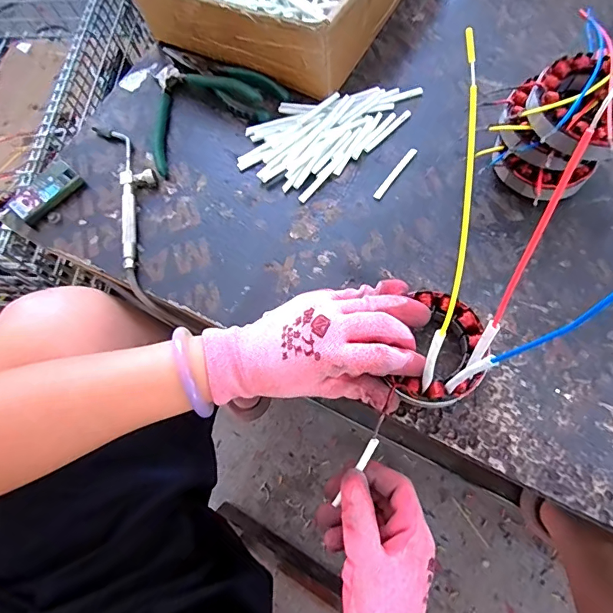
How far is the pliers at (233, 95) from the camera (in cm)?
45.6
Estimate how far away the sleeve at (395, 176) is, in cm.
42.6
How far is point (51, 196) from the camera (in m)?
0.420
